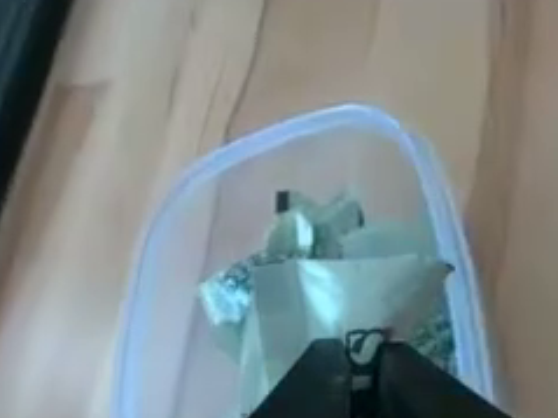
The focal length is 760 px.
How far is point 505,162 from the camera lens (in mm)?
213

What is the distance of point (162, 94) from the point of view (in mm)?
314

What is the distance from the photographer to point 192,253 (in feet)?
0.888

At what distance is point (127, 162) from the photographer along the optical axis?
0.311 metres

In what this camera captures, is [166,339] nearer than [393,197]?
No

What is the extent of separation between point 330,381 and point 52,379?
0.736 feet

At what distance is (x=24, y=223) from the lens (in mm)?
337

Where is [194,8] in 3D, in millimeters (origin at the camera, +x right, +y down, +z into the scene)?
(-35, -84, 323)

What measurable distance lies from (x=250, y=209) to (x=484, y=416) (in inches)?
7.36

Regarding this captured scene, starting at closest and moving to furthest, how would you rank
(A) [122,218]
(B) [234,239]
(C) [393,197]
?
(C) [393,197]
(B) [234,239]
(A) [122,218]

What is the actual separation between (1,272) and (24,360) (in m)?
0.050

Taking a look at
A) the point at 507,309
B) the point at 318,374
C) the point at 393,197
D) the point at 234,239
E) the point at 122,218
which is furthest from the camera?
the point at 122,218

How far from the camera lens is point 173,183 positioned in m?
0.290

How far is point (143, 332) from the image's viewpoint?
270 millimetres

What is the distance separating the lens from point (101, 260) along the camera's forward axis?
0.297 m

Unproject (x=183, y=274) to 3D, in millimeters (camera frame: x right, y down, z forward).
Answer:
(-34, 23, 269)

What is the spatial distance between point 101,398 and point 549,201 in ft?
0.549

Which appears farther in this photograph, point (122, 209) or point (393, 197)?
point (122, 209)

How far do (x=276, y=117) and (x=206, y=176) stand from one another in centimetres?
3.4

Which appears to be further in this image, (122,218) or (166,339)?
(122,218)

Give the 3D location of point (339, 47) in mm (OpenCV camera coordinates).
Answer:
(21, -56, 267)

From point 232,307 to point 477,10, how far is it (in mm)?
120

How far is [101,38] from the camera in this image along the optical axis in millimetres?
355
